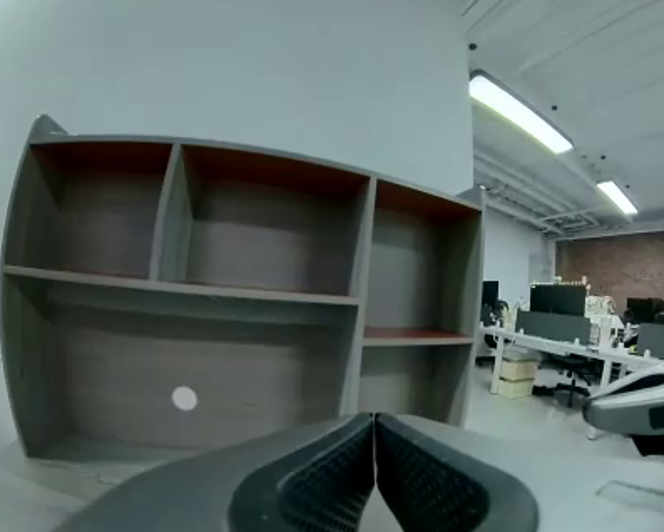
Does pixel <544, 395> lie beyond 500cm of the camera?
No.
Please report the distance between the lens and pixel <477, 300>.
~44.6cm.
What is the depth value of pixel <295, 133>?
~50.4cm.
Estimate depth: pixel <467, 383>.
~43.4cm.
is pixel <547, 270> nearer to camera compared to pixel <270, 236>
No.
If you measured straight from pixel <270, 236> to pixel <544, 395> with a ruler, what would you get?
~342.7cm.
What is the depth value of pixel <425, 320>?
~55.1cm.
